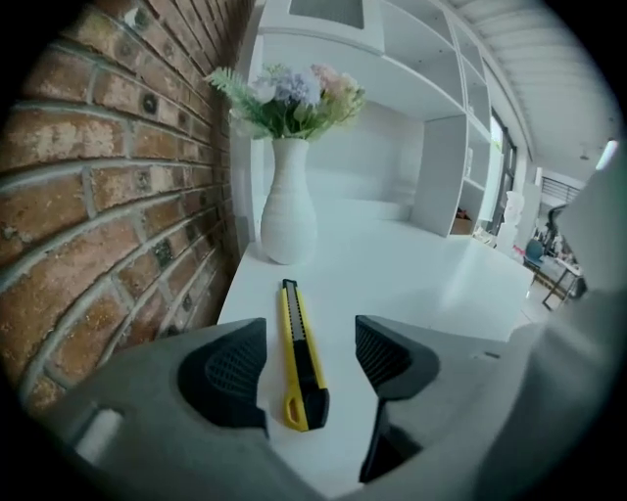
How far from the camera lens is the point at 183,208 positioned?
240mm

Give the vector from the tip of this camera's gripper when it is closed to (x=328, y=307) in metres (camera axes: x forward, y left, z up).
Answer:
(0.062, -0.012, -0.021)

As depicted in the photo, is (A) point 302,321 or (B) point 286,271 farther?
(B) point 286,271

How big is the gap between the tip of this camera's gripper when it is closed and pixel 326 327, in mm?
50

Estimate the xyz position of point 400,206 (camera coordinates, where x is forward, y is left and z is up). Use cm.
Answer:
(63.6, -42.0, 19.1)

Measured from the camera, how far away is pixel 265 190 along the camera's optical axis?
1.774 feet

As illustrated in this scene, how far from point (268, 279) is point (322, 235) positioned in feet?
0.727

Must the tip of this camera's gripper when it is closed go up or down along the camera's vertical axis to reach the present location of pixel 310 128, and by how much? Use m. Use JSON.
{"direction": "up", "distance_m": 0.217}

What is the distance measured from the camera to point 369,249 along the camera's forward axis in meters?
0.337

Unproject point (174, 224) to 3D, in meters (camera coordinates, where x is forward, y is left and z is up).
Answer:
(0.214, 0.253, 0.041)

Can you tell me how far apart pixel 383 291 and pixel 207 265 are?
1.343ft

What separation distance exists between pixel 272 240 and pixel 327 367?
0.182 metres

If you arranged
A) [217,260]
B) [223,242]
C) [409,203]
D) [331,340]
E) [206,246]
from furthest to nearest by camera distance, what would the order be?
[409,203] > [223,242] > [217,260] > [206,246] > [331,340]

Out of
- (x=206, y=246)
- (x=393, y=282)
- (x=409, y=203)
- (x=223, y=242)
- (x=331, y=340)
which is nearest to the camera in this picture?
(x=331, y=340)

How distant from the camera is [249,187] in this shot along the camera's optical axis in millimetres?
278

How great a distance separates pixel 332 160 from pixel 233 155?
407 millimetres

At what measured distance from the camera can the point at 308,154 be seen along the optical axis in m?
0.551

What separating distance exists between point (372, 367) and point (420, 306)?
0.161 meters

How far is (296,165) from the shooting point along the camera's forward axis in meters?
0.206

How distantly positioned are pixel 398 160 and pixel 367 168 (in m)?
0.197

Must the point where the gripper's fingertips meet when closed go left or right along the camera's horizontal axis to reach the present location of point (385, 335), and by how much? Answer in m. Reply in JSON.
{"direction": "right", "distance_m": 0.025}

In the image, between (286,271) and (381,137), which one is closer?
(286,271)

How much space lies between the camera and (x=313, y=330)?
142 millimetres

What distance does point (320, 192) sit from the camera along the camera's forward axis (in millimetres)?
631

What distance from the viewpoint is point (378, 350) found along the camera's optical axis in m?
0.060

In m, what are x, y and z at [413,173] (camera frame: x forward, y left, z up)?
(0.689, -0.572, 0.413)

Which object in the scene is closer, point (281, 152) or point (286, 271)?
point (281, 152)
